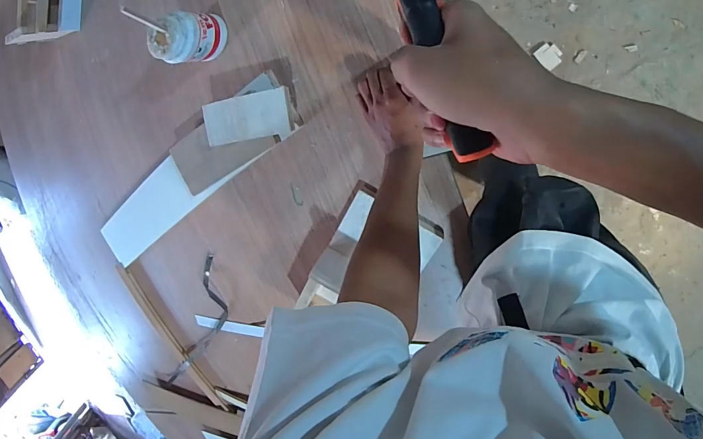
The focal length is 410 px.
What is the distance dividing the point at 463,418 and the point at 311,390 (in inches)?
3.82

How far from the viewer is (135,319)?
958 mm

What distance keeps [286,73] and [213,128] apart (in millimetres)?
147

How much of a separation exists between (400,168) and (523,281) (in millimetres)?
211

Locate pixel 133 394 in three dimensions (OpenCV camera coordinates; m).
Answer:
(-0.758, 0.580, 1.137)

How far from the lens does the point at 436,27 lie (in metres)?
0.21

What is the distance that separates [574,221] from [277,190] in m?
0.48

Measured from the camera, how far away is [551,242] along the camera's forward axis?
44.7cm

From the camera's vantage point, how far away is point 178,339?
36.34 inches

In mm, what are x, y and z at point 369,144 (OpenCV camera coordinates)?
(26, -115, 623)

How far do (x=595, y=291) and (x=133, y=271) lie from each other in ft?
3.12

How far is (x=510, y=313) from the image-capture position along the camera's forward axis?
16.06 inches

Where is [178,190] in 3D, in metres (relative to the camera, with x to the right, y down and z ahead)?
(-0.329, -0.048, 0.718)

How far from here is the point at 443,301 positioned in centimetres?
68.2

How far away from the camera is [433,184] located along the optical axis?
0.63 meters

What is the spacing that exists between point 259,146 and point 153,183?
0.27 meters

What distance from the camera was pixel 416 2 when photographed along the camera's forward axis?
0.21 m

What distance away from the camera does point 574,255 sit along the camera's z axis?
0.44 metres
